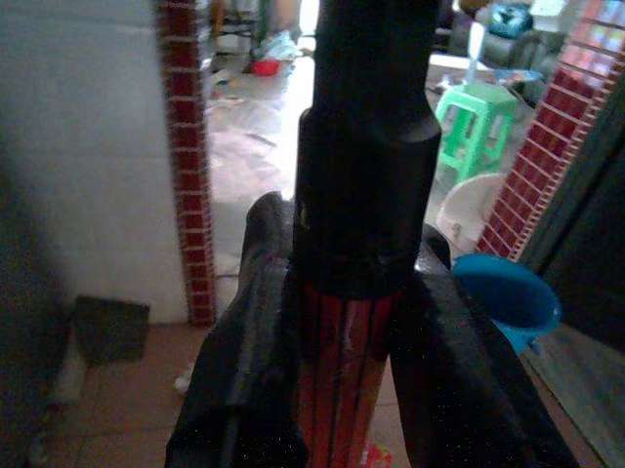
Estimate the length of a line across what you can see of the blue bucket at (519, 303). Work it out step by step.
True size ≈ 25.0 cm
Opposite edges: (479, 253), (544, 334)
Size in the image = √((544 − 479)² + (334 − 253)²) = 104 px
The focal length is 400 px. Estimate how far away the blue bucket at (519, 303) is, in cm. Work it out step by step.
Distance = focal length × true size / size in the image = 400 × 25.0 / 104 = 96.2 cm
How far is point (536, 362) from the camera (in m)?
1.035
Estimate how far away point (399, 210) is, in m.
0.064
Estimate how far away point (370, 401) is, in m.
0.097
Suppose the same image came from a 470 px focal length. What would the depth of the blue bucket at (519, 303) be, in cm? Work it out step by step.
Distance = focal length × true size / size in the image = 470 × 25.0 / 104 = 113.0 cm
